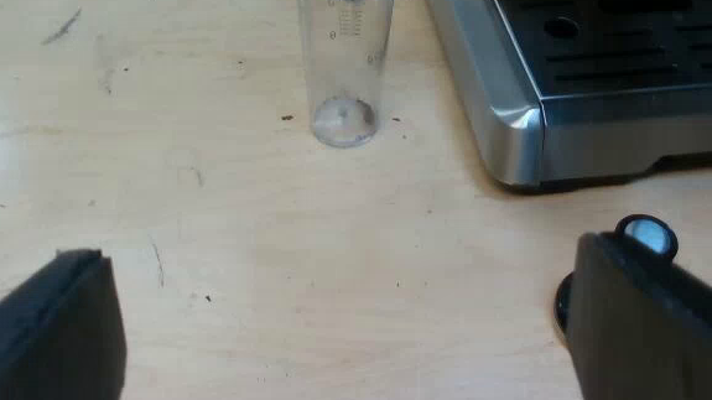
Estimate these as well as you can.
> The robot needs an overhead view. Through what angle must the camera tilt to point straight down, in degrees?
38 degrees.
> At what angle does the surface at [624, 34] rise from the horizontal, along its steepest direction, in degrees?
1 degree.
